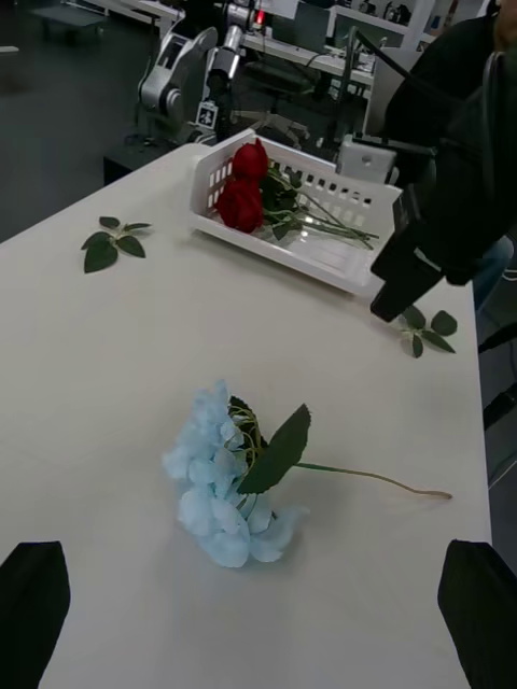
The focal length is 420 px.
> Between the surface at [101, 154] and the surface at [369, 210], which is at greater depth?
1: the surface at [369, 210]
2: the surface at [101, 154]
2
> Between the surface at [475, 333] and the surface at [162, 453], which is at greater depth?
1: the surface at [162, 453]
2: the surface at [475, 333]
2
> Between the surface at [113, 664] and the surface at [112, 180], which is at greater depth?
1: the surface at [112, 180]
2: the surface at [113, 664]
1
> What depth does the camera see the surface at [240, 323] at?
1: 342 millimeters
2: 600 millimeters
2
